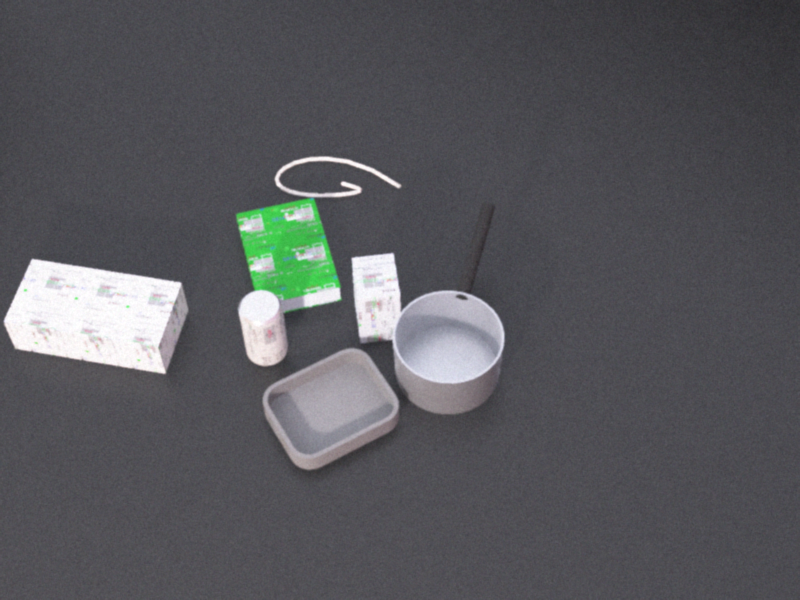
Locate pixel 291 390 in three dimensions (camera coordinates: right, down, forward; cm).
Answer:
(-17.0, 14.2, 204.7)

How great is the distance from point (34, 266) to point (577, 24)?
3.709ft

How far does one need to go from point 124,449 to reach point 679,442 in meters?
0.85

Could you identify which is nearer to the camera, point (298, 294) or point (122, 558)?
point (122, 558)

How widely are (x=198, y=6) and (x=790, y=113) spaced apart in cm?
114.9

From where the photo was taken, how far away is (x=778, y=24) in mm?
2518

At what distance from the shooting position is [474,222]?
224.3cm

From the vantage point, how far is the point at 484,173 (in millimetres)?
2307

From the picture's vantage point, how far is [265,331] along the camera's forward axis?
2.00 meters

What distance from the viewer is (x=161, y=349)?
2.03 m

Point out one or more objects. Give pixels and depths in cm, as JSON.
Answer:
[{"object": "box", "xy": [376, 296], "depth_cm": 200.2}, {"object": "can", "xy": [263, 327], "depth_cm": 198.6}]

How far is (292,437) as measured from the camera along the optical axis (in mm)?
1998

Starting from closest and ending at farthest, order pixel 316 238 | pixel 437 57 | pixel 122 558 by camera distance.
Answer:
pixel 122 558
pixel 316 238
pixel 437 57

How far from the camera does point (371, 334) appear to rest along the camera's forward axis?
2084 mm

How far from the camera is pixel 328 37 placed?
2511 mm

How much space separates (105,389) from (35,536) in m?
0.26

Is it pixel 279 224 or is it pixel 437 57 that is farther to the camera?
pixel 437 57

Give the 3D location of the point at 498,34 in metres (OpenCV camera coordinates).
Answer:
(0.190, -0.511, 2.511)
